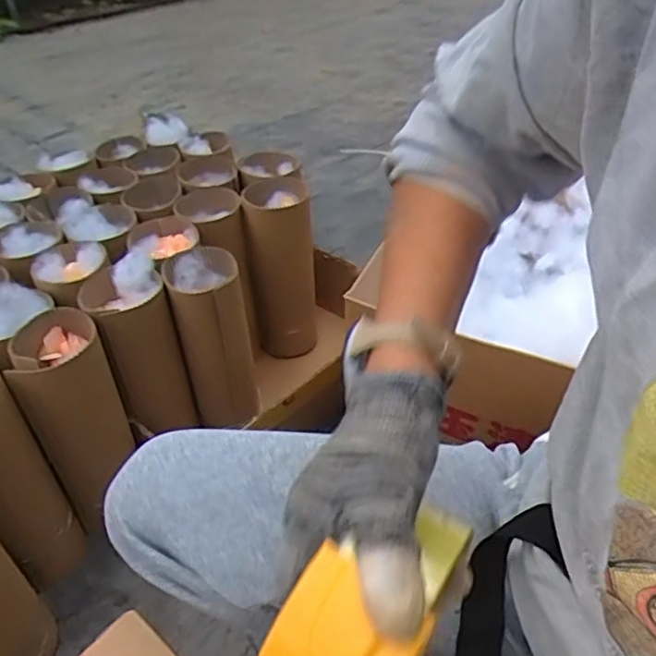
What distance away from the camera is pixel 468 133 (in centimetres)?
34.1

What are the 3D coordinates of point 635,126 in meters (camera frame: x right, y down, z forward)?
(0.108, -0.071, 0.213)

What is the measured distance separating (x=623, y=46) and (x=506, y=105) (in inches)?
3.34

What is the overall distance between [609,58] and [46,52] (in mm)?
1426

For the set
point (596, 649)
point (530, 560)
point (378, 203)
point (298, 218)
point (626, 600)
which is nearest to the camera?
point (626, 600)

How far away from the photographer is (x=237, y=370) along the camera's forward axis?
82.1 centimetres

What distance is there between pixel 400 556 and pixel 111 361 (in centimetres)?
53.6

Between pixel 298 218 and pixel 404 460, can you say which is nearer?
pixel 404 460

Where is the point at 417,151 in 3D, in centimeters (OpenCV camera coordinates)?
(5.2, -10.4, 35.3)

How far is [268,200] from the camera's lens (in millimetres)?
877

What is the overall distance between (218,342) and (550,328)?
48.3 centimetres

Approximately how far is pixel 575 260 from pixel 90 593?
2.525 feet

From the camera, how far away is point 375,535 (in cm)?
23.9

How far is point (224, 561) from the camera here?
40.0cm

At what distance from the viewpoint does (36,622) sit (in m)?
0.652

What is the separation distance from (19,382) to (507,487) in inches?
18.79

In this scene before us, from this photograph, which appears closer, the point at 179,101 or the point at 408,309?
the point at 408,309

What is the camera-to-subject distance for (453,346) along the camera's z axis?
0.994 ft

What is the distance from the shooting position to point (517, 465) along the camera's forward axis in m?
0.486

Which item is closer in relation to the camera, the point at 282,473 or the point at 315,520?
the point at 315,520

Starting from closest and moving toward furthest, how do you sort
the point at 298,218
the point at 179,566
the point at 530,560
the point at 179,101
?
the point at 530,560 → the point at 179,566 → the point at 298,218 → the point at 179,101

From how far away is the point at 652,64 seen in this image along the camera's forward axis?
20.4cm

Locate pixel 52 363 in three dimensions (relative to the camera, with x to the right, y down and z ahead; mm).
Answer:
(-284, 37, 620)
